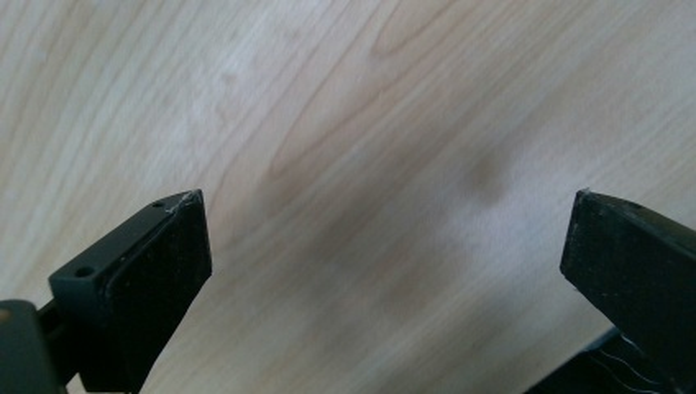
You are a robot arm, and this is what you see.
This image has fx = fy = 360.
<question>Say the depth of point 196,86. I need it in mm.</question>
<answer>about 111 mm</answer>
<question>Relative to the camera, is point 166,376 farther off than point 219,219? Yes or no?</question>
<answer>yes</answer>
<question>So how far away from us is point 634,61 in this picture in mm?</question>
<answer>about 105 mm</answer>
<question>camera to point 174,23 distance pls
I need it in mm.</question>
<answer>about 106 mm</answer>
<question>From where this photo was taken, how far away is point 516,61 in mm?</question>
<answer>about 106 mm</answer>
